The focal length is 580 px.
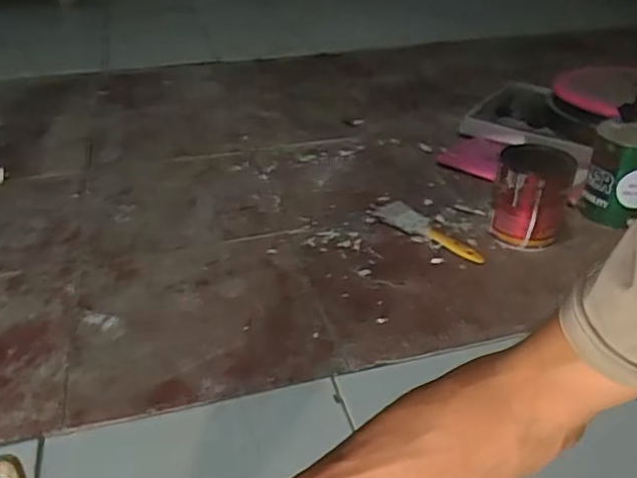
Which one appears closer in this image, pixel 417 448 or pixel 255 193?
pixel 417 448

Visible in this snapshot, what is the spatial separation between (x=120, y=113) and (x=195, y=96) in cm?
16.7

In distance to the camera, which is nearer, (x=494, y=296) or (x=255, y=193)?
(x=494, y=296)

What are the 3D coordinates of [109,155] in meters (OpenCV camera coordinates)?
(-0.392, -0.157, 1.088)

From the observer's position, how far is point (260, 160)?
109.1 centimetres

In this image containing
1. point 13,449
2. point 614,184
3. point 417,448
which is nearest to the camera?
point 417,448

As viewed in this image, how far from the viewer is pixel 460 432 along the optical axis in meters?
0.385

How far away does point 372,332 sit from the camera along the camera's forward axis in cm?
70.1

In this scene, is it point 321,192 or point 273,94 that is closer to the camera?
point 321,192

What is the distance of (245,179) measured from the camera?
1033mm

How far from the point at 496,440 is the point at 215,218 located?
0.625 m

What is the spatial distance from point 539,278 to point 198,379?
0.469 metres

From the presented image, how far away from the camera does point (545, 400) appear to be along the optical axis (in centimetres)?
37.3

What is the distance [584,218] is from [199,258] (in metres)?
0.600

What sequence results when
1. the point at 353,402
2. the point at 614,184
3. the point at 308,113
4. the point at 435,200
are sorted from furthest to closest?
the point at 308,113 > the point at 435,200 > the point at 614,184 > the point at 353,402

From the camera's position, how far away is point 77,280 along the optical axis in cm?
77.9

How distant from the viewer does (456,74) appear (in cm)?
150.2

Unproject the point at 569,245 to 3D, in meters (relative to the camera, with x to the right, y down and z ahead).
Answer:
(0.369, 0.009, 0.857)

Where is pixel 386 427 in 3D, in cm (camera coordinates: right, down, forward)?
(4.7, 13.1, 40.0)

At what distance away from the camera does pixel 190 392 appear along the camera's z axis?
2.015 feet

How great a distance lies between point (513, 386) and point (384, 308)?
0.362 m

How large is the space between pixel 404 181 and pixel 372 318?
38.2 centimetres

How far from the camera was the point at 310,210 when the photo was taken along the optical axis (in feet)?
3.094
